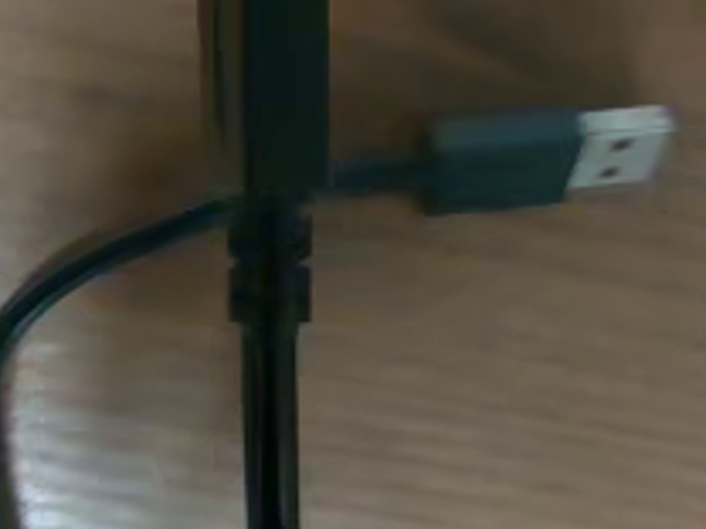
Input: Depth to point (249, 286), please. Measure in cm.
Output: Roughly 9.9 cm.
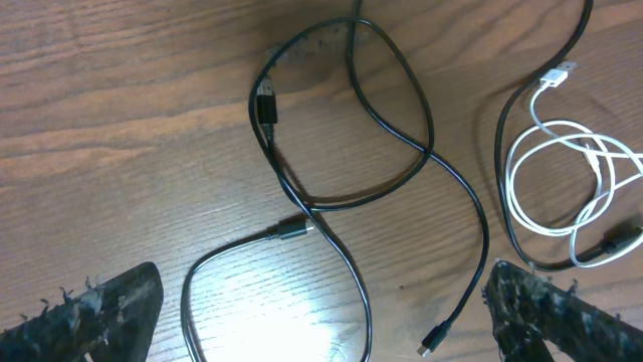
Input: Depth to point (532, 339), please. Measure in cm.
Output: Roughly 7.8 cm.
